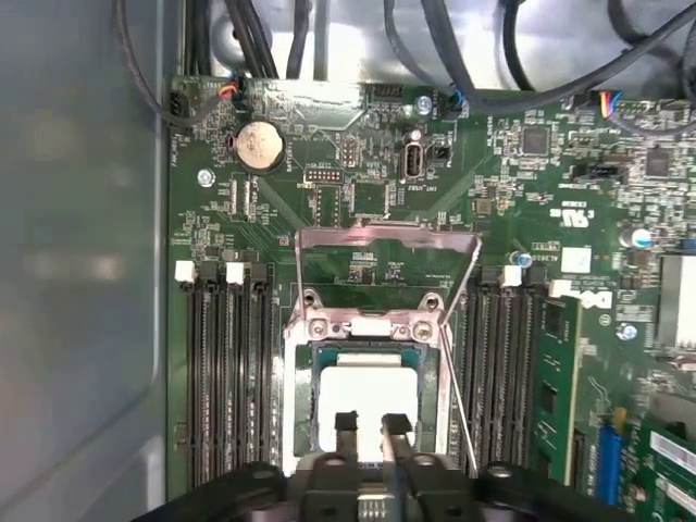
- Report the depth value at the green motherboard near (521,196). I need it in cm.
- 19.6 centimetres
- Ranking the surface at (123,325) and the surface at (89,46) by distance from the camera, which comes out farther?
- the surface at (123,325)
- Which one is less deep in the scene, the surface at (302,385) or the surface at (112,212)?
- the surface at (112,212)
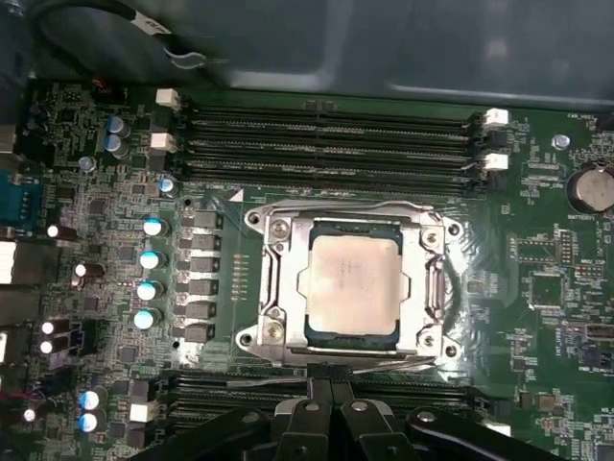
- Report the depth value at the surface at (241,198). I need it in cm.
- 18.2 centimetres
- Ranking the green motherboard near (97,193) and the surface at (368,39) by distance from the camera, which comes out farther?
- the green motherboard near (97,193)
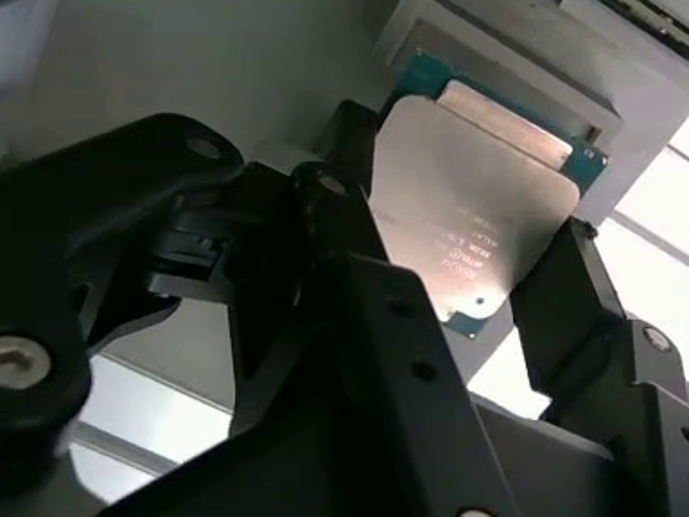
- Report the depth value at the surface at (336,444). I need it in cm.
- 7.6 centimetres
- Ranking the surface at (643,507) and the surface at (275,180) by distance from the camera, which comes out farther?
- the surface at (275,180)
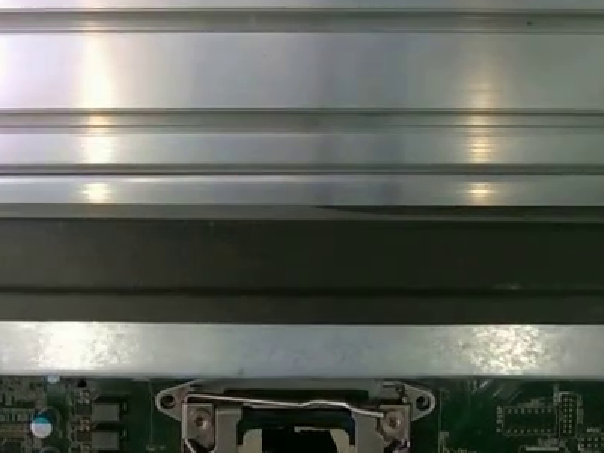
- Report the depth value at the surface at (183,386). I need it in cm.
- 21.8 centimetres
